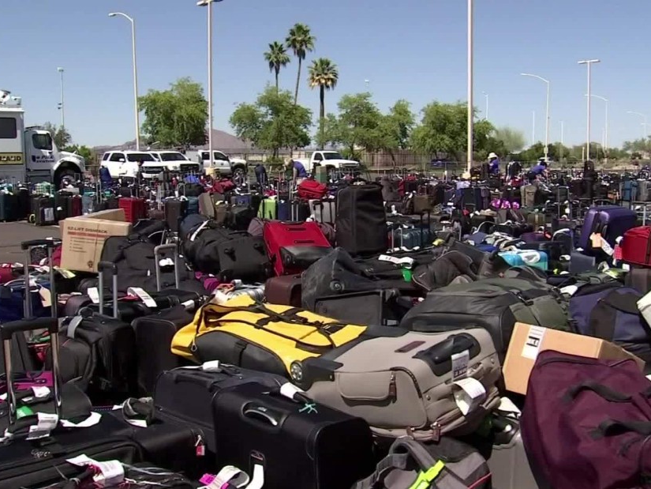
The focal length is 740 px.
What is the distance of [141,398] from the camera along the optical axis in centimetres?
448

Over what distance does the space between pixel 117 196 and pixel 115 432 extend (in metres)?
14.7

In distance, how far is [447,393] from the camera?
3153 mm

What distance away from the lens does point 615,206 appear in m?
8.29

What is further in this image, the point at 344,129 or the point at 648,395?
the point at 344,129

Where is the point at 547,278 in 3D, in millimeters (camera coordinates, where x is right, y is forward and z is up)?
(1666, 5476, -255)

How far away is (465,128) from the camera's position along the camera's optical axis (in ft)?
178

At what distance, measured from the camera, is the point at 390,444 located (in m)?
3.18

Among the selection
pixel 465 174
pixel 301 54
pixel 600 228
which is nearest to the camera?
pixel 600 228

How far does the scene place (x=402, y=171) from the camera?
3259 cm

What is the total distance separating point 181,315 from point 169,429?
149 centimetres

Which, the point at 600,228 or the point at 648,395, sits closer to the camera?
the point at 648,395

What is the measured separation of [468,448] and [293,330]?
1.33m

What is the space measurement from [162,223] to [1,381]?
4.83 metres

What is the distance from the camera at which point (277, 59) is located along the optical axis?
66803 millimetres

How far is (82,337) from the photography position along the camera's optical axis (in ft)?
15.0

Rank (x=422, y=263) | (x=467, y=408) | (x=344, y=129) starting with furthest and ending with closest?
1. (x=344, y=129)
2. (x=422, y=263)
3. (x=467, y=408)

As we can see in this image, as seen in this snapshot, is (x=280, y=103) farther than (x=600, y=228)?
Yes

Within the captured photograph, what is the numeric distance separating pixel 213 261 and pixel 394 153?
50.4 metres

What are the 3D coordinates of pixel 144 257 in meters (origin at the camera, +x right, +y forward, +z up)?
(-1.72, 7.08, -0.13)

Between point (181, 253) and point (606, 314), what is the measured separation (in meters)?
5.40

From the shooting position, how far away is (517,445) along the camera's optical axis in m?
3.25

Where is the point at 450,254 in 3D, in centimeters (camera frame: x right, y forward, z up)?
(99, 580, -8)
